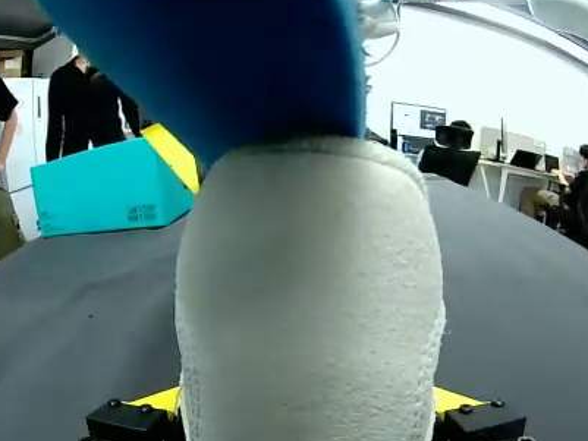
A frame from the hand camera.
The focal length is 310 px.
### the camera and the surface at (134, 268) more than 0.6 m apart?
No

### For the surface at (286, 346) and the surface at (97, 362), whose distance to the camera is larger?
The surface at (97, 362)

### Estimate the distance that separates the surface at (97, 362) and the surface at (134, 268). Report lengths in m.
0.153 m

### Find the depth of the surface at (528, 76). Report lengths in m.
2.628 m

